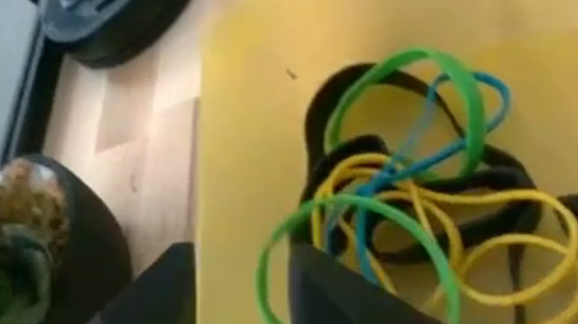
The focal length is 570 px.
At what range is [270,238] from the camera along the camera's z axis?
189mm

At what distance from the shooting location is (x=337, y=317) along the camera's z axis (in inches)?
3.17

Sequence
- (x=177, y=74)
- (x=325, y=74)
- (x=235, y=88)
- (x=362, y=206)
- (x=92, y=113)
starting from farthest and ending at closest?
(x=92, y=113) > (x=177, y=74) > (x=325, y=74) > (x=235, y=88) > (x=362, y=206)

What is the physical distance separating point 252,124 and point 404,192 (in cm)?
6.2

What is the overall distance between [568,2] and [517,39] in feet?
0.064

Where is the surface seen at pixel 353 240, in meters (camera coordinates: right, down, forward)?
(0.020, 0.025, 0.189)

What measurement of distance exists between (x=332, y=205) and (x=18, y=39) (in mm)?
2499

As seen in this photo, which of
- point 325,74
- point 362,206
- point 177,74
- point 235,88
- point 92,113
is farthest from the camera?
point 92,113

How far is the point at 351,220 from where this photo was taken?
19.1cm

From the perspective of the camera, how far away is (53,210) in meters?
0.227

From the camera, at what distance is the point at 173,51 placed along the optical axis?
1.075 feet

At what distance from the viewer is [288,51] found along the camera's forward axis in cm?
23.6

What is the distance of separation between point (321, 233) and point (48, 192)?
12.2 centimetres

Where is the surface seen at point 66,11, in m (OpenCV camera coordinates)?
(-0.145, -0.098, 0.354)

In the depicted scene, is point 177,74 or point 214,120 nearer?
point 214,120

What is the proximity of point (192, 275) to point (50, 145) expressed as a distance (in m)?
0.300

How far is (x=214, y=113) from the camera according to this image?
0.670 ft

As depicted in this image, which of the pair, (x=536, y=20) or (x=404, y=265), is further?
(x=536, y=20)

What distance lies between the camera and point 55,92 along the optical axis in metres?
0.376

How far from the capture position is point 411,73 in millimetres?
234

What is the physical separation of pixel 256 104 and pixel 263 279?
0.071 metres

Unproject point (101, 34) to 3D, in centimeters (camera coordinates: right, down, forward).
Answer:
(-11.3, -7.7, 33.0)

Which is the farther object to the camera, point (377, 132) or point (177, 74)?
point (177, 74)
